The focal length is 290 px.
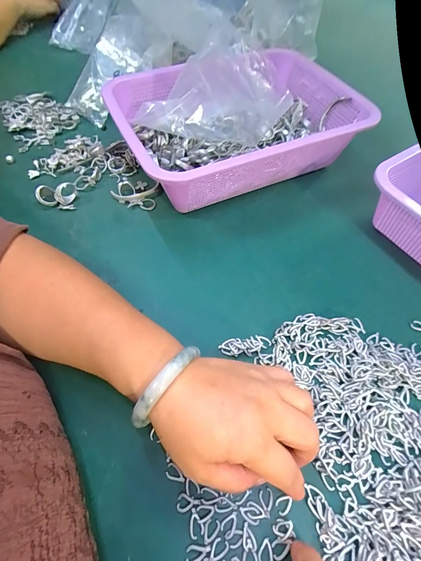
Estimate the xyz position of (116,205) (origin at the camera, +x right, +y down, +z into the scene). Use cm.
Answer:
(-12.0, -9.6, 37.0)

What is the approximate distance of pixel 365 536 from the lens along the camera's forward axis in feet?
0.659

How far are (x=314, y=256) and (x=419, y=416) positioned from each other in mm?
178

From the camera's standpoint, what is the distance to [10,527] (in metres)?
0.130

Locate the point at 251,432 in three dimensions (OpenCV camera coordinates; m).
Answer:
(0.024, 0.090, 0.172)

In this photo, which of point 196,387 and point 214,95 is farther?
point 214,95

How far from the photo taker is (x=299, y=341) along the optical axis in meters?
0.277

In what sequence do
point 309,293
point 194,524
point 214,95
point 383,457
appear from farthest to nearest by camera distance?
point 214,95 → point 309,293 → point 383,457 → point 194,524

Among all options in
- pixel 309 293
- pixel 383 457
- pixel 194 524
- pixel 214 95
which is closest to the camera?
pixel 194 524

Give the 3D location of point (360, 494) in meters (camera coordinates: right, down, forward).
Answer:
(0.112, 0.160, 0.217)

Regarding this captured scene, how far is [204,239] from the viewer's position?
13.63 inches

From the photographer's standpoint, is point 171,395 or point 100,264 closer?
point 171,395

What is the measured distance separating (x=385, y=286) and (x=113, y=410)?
299mm

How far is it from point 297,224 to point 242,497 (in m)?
0.285

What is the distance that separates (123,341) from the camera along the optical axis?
20.6 cm

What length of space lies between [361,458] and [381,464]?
0.058 feet

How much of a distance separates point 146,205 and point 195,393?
0.260 meters

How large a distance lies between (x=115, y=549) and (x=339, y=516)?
15.8 cm

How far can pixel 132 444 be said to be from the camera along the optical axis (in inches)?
9.02

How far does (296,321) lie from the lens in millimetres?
289

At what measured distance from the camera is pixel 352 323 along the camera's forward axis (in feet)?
0.946

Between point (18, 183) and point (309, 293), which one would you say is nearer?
point (309, 293)

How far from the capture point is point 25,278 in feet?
0.737
